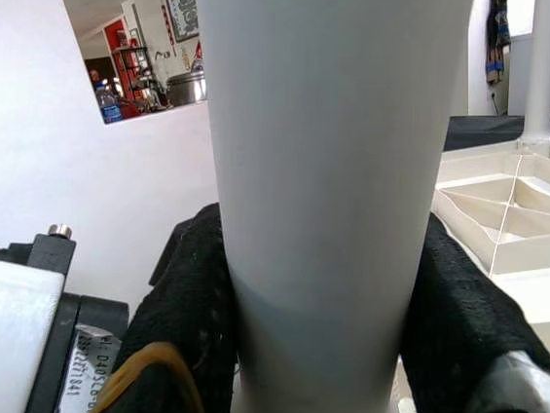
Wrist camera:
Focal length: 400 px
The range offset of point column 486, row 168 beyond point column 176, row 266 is 57 cm.
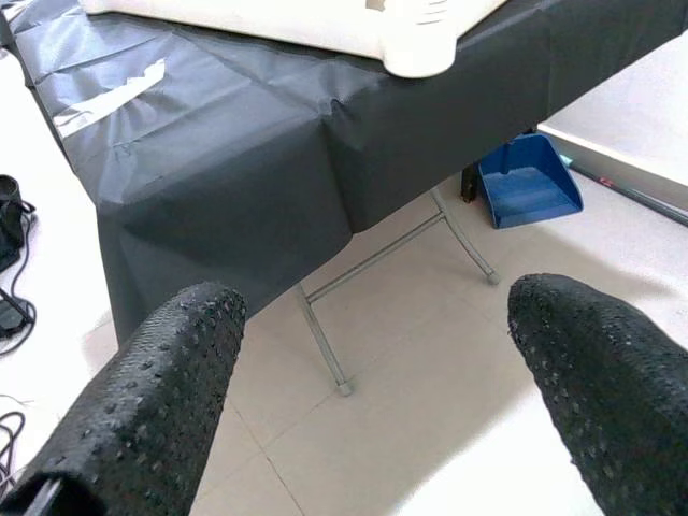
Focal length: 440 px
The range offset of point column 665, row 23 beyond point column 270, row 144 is 18 cm.
